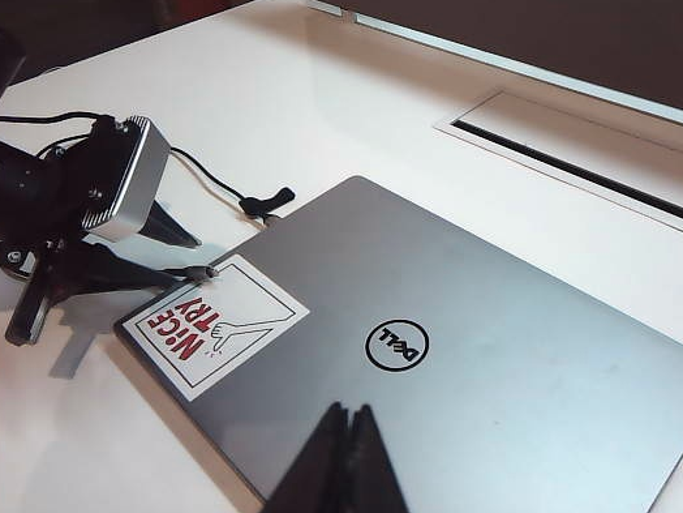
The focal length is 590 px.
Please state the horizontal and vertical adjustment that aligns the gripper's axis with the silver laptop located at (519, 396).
right: 2.7 inches, down: 7.5 inches

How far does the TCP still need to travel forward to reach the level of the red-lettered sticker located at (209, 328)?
about 8.9 inches

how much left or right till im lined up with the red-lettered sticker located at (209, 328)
left: 5.0 inches

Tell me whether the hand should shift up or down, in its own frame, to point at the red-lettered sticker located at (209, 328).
down

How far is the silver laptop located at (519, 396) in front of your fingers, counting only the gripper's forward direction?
about 6.7 inches

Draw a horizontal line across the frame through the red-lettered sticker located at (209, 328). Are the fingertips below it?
yes

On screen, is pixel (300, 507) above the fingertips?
no

